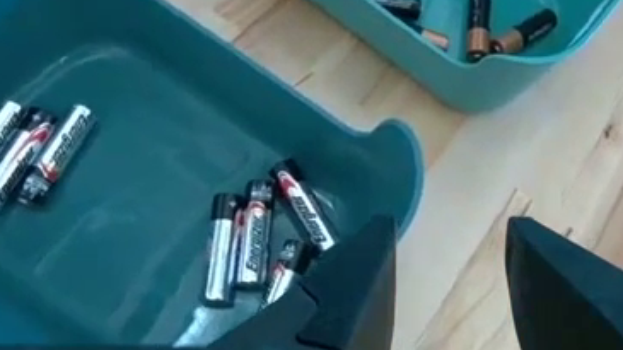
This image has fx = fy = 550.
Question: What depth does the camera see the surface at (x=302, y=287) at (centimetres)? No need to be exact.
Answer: 8 cm

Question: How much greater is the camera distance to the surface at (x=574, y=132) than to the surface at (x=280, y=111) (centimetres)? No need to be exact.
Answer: 4 cm

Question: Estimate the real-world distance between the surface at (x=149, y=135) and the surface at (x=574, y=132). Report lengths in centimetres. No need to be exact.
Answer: 23 cm

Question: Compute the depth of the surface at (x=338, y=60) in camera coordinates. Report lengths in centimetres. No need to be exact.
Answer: 31 cm

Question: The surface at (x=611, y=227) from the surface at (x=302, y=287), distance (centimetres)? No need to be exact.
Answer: 27 cm

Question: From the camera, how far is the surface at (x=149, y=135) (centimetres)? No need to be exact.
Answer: 29 cm

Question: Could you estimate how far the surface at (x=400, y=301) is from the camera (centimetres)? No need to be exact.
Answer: 27 cm

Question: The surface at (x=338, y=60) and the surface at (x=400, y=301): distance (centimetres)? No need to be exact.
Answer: 14 cm

